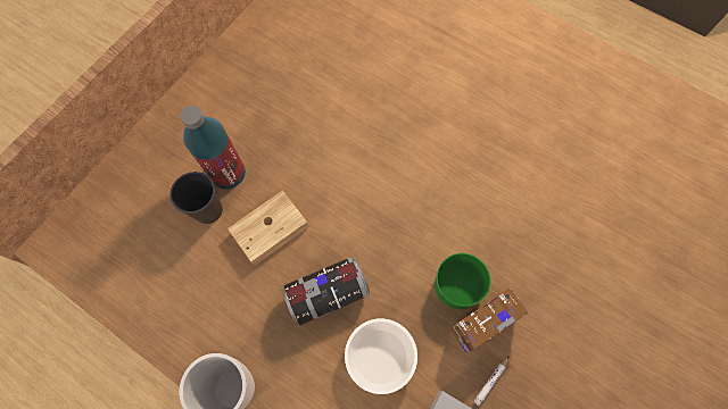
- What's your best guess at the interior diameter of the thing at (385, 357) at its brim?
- 0.10 meters.
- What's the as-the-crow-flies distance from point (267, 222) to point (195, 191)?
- 0.13 meters.
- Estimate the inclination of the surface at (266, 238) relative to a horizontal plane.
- 0°.
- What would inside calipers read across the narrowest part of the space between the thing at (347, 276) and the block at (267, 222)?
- 0.07 meters.
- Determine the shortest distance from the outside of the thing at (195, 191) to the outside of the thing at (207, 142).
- 0.01 meters.
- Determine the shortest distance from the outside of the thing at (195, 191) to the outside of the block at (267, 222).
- 0.03 meters.
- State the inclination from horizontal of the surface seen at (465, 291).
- 0°.
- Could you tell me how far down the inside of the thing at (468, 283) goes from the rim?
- 0.04 meters.
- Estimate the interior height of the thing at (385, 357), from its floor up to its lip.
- 0.03 meters.
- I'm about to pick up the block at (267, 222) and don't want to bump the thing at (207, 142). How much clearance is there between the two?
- 0.07 meters.
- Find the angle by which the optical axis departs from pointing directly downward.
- 20°.
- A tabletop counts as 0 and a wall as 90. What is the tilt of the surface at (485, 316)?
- 0°.
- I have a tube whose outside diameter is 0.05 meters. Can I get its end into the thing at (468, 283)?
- Yes.
